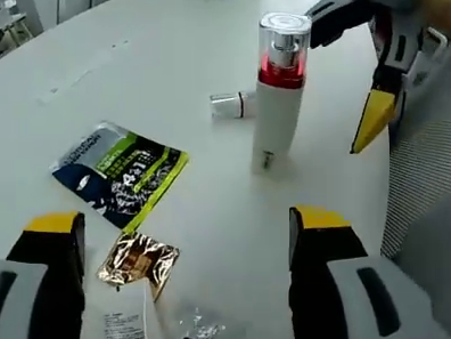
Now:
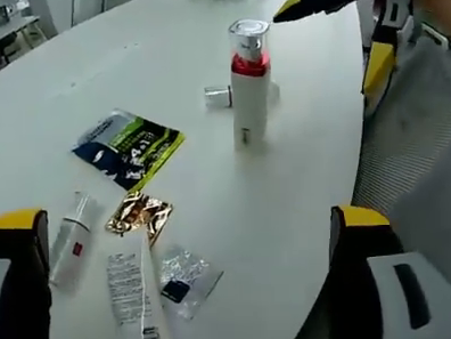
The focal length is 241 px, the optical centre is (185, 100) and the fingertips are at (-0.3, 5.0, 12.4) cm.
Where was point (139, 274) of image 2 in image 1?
out of view
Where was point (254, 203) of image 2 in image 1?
[278, 243]
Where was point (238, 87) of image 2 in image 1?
[264, 100]
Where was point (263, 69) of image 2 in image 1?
[300, 79]
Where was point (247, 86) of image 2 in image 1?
[277, 99]
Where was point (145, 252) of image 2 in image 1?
[148, 309]
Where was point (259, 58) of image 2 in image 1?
[295, 65]
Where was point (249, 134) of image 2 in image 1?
[273, 158]
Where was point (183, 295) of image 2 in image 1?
out of view
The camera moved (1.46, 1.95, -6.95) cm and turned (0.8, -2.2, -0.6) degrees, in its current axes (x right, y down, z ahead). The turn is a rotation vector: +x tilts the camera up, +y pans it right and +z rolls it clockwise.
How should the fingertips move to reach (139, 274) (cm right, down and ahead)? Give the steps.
In image 1: out of view, so can't triangulate
Depth: about 17.8 cm
Right of the camera: about -4.3 cm
Down from the camera: about 16.2 cm
From the fingertips = (right, down, depth) - fingertips = (-4.3, 16.2, 17.8) - (-0.3, 5.0, 12.4) = (-4.0, 11.2, 5.4) cm
Would closing now pinch that exact spot? no
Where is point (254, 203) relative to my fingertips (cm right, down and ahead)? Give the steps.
In image 1: (278, 243)
Lens distortion: too large to triangulate
Depth: about 24.6 cm
Right of the camera: about 7.8 cm
Down from the camera: about 11.7 cm
From the fingertips = (right, down, depth) - fingertips = (7.8, 11.7, 24.6) - (-0.3, 5.0, 12.4) = (8.1, 6.7, 12.2) cm
Would closing now pinch that exact spot? no
